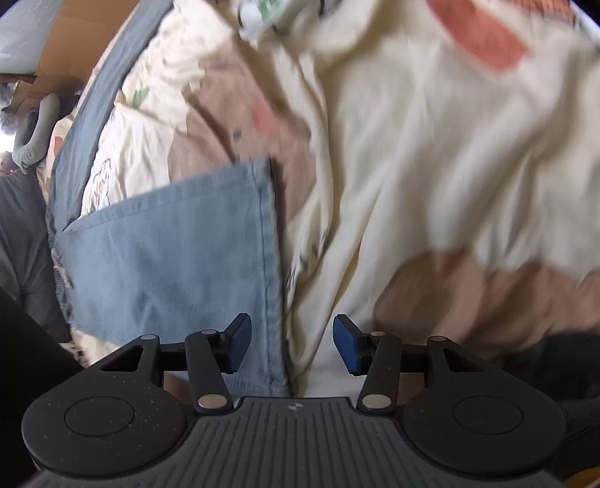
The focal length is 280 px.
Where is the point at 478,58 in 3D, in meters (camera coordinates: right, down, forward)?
(0.110, -0.122, 0.112)

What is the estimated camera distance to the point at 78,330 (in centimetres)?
68.3

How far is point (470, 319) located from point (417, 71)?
0.499 ft

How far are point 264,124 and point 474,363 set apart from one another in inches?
8.58

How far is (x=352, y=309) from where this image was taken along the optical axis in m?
0.169

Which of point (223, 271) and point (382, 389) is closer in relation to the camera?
point (382, 389)

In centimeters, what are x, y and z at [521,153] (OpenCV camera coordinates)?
(11.0, -5.1, 9.9)

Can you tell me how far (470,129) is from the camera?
0.111m

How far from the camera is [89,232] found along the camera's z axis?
0.466 meters

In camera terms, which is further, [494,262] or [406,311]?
[406,311]

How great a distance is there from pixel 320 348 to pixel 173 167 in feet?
0.818

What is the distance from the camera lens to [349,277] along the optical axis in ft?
0.579

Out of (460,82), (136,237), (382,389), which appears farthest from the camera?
(136,237)

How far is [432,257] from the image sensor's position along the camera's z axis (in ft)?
0.459

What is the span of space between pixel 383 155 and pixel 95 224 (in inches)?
20.66

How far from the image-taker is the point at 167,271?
12.08 inches

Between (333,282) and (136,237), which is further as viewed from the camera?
(136,237)

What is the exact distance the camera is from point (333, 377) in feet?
0.645

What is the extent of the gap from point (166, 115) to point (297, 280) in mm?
257

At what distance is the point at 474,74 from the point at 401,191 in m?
0.085

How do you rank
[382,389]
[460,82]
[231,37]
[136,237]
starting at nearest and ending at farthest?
1. [382,389]
2. [460,82]
3. [231,37]
4. [136,237]

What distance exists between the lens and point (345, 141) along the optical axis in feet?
0.557

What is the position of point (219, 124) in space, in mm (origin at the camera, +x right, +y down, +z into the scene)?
(-77, -126, 237)
